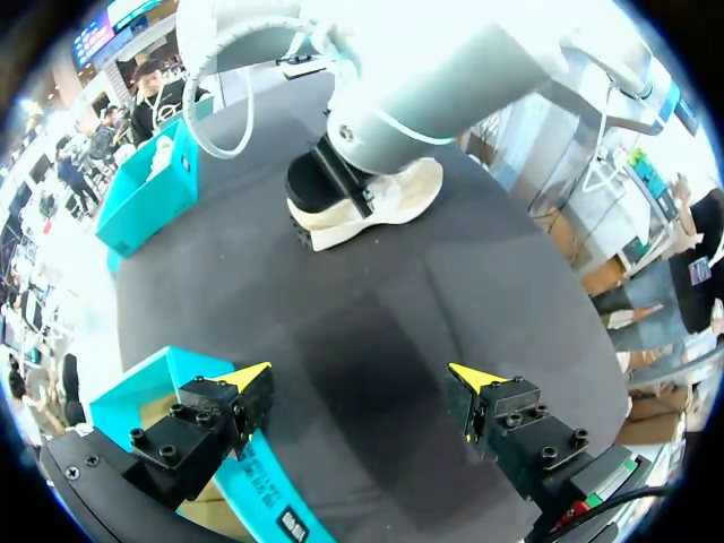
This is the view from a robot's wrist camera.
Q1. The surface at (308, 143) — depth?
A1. 21.1 in

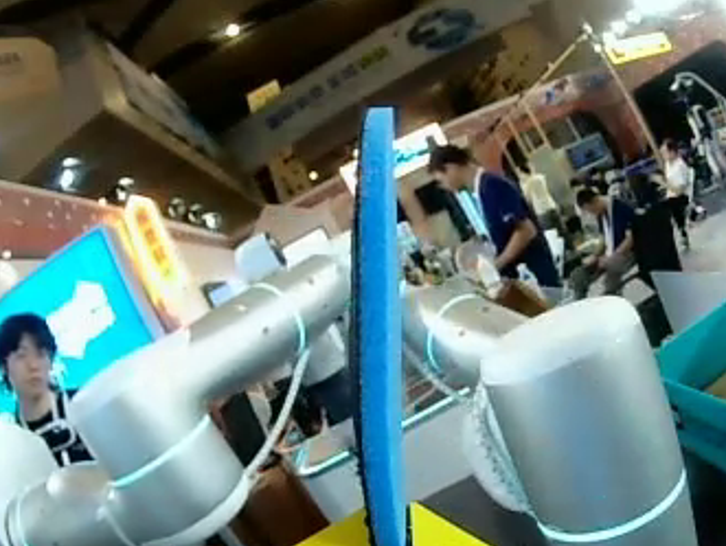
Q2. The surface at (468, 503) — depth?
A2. 33.3 in

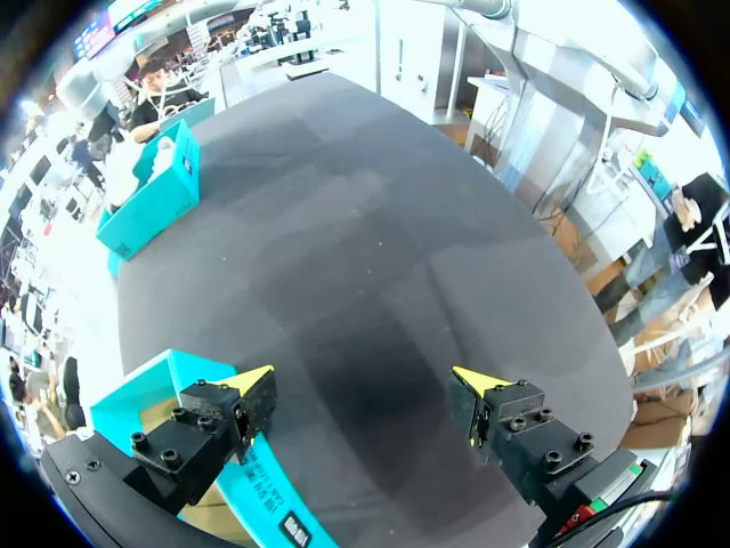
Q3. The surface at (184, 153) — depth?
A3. 17.6 in

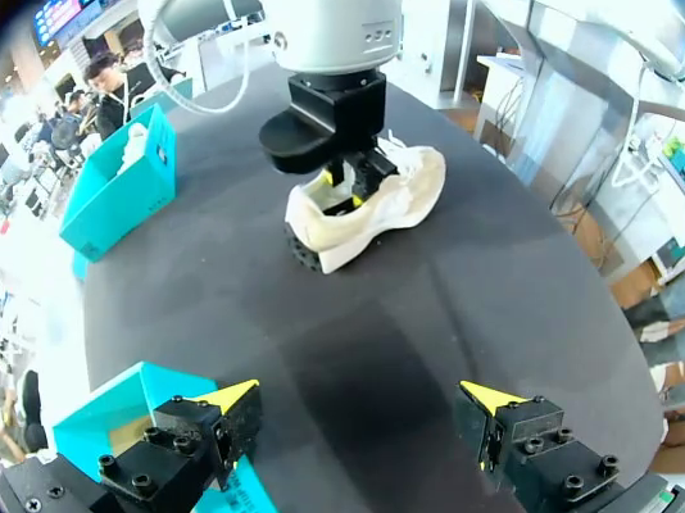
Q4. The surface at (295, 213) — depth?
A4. 13.1 in

